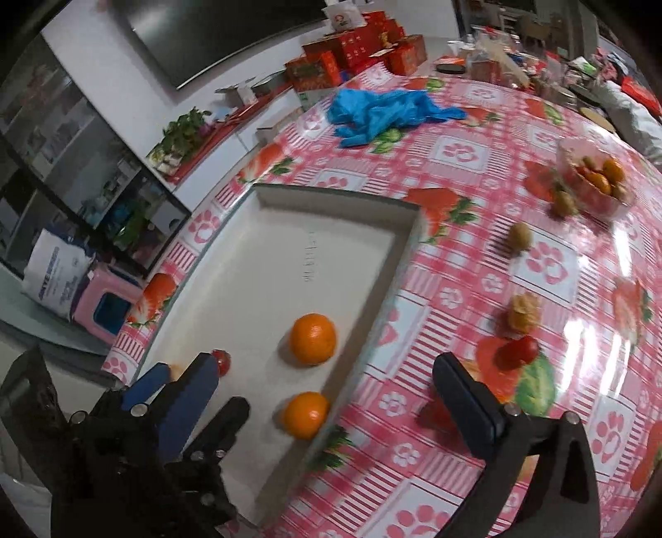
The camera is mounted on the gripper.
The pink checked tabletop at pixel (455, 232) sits 0.212 m from the camera.
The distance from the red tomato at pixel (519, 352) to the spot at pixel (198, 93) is 1.983 m.
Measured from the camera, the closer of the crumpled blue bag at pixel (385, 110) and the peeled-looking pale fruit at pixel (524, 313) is the peeled-looking pale fruit.
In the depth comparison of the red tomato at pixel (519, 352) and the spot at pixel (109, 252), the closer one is the red tomato at pixel (519, 352).
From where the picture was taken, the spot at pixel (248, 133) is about 1.422 m away.
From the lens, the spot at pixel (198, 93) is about 1.210 m away.
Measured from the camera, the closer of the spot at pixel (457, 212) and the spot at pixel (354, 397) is the spot at pixel (354, 397).
